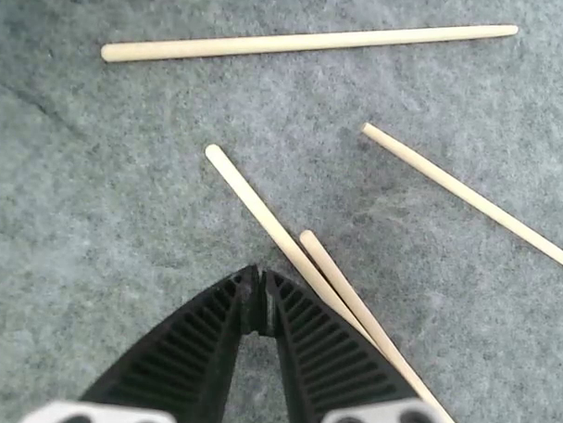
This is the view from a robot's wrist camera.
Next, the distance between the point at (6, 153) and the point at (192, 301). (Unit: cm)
About 7.6 centimeters, straight-line.
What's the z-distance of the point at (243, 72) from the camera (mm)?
163 millimeters from the camera.
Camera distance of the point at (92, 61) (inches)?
Approximately 5.7 inches.
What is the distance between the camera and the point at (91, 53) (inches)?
5.7 inches, roughly.
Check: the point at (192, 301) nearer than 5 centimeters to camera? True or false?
False
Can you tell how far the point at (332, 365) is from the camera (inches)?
Maybe 3.6 inches.
